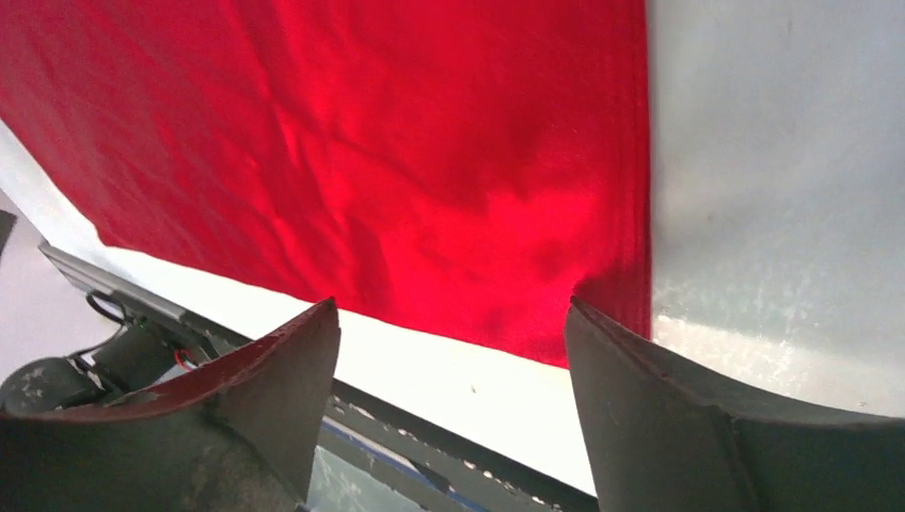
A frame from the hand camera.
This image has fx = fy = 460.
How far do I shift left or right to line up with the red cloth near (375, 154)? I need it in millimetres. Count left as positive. 27
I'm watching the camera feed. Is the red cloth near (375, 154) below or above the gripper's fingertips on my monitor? above
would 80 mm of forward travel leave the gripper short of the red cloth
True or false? false
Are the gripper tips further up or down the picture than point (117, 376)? up
